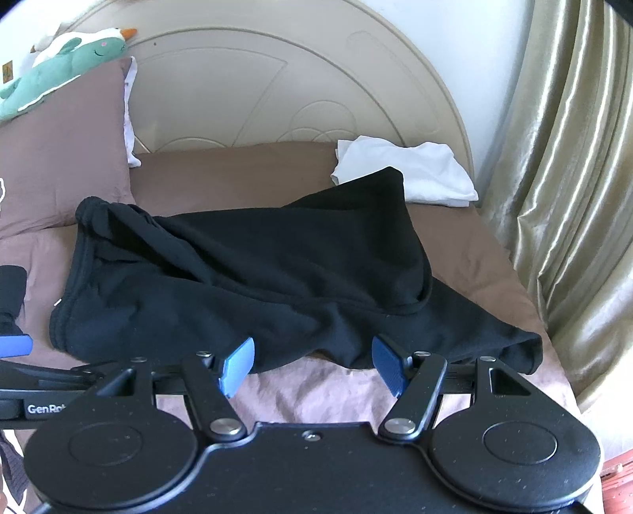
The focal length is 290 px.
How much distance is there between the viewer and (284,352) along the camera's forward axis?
366mm

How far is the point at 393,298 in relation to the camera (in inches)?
16.05

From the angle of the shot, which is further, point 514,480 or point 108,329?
point 108,329

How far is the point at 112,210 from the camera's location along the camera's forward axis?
40.1cm

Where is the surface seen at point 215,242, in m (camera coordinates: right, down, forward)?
(-0.146, -0.038, 0.454)

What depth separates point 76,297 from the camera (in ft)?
1.281

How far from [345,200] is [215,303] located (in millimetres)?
275

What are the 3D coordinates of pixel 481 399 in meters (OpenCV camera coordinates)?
(0.045, 0.034, 0.062)

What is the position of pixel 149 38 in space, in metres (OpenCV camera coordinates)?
(-0.373, -0.537, 0.470)

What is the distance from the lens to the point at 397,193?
46.1cm

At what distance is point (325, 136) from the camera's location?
73.6 centimetres

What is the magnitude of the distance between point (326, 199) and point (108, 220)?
0.383 meters

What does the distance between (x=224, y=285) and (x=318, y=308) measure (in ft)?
0.467

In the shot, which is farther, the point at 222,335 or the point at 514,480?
the point at 222,335

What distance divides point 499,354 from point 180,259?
0.497 m

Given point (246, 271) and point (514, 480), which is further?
point (246, 271)

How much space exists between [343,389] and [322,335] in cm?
7.6

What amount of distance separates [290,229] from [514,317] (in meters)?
0.406

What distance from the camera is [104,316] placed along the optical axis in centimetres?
37.3

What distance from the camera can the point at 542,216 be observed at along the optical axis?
0.592 meters

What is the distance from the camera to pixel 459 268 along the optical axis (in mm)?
479
